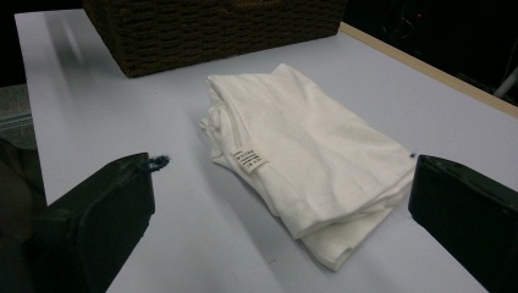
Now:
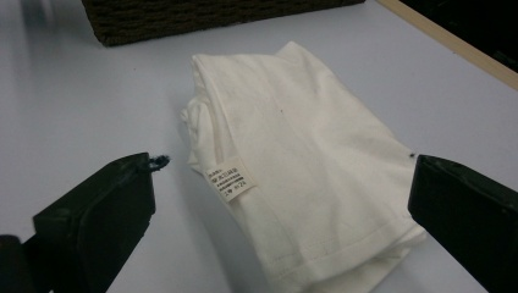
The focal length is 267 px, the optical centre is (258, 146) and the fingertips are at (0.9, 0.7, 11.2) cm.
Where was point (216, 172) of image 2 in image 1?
[239, 152]
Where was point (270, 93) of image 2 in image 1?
[271, 100]
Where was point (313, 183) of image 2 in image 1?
[311, 158]
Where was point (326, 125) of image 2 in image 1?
[316, 122]
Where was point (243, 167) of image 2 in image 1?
[257, 149]
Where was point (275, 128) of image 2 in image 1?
[277, 123]
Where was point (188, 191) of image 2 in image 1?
[212, 179]
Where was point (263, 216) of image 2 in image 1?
[277, 180]
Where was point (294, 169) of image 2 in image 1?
[295, 149]
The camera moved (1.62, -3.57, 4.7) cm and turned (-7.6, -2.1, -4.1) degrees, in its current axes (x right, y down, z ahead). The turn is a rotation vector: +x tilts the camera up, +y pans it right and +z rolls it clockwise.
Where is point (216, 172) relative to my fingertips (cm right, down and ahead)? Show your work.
Same point in image 1: (239, 152)
Lens distortion: small
With the camera's turn undone = (239, 152) rotated by (7.6, 2.1, 4.1) degrees = (250, 115)
Shift in y = 115 − 172 = -57 px
Pixels from centre = 115 − 146 = -31 px
Depth = (focal length × move down − pixels from centre × move ahead) ÷ shift = (267 × (-3.57) − (-31) × 4.7) ÷ (-57) = (-953.19 − (-145.7)) ÷ (-57) = -807.49 ÷ (-57) = 14.2 cm
Right of the camera = (x − centre x) × depth ÷ focal length = (216 − 258) × 14.2 ÷ 267 = -2.2 cm
Down from the camera = (y − centre y) × depth ÷ focal length = (172 − 146) × 14.2 ÷ 267 = 1.4 cm
From the fingertips = (right, down, depth) − fingertips = (-2.2, 1.4, 14.2) − (0.9, 0.7, 11.2) = (-3.1, 0.7, 3.0) cm
Between the fingers? no
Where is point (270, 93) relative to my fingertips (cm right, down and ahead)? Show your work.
Same point in image 1: (271, 100)
Lens distortion: small
With the camera's turn undone = (271, 100) rotated by (7.6, 2.1, 4.1) degrees = (286, 64)
Shift in y = 64 − 93 = -29 px
Pixels from centre = 64 − 146 = -82 px
Depth = (focal length × move down − pixels from centre × move ahead) ÷ shift = (267 × (-3.57) − (-82) × 4.7) ÷ (-29) = (-953.19 − (-385.4)) ÷ (-29) = -567.79 ÷ (-29) = 19.6 cm
Right of the camera = (x − centre x) × depth ÷ focal length = (270 − 258) × 19.6 ÷ 267 = 0.9 cm
Down from the camera = (y − centre y) × depth ÷ focal length = (93 − 146) × 19.6 ÷ 267 = -3.9 cm
From the fingertips = (right, down, depth) − fingertips = (0.9, -3.9, 19.6) − (0.9, 0.7, 11.2) = (0.0, -4.6, 8.4) cm
Between the fingers? no
